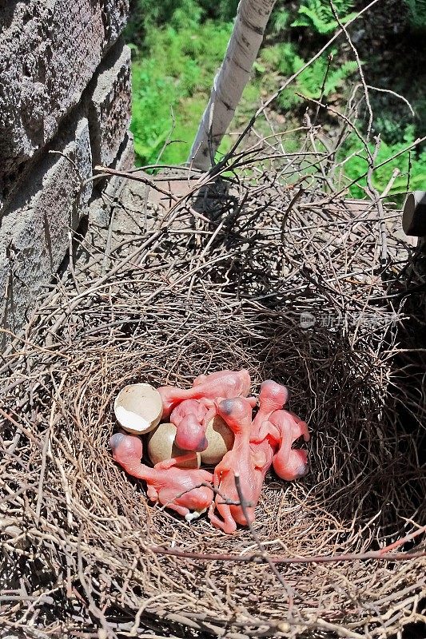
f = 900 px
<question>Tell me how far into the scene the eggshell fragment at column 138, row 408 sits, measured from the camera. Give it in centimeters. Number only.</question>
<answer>44.2</answer>
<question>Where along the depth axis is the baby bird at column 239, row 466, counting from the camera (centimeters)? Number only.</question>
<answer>44.1</answer>
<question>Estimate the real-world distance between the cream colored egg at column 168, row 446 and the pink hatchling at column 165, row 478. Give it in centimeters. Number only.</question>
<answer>1.7</answer>
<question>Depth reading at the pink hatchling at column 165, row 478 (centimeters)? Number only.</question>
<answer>44.2</answer>
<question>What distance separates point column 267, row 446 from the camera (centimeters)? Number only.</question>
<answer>46.2</answer>
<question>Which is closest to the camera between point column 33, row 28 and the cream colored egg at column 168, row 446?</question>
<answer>point column 33, row 28</answer>
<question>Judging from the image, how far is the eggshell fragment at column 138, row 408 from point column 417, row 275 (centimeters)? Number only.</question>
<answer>15.3</answer>
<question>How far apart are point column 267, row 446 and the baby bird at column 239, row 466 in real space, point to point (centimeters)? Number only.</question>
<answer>2.6</answer>
